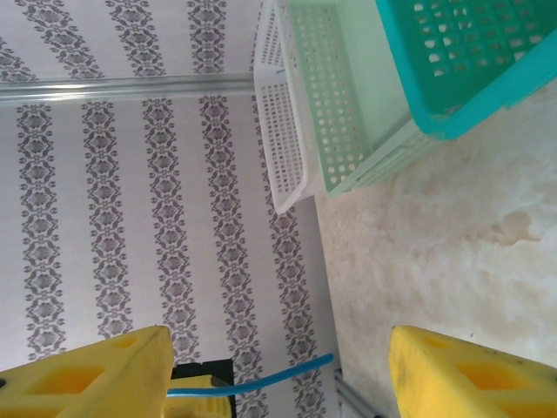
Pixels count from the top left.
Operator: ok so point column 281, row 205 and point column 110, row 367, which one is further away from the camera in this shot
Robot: Point column 281, row 205 is further away.
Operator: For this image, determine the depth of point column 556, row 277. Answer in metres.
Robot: It's roughly 0.251 m from the lens.
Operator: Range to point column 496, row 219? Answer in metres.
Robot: The camera is 0.298 m from point column 496, row 219.
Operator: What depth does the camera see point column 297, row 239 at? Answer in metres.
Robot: 0.839 m, roughly.
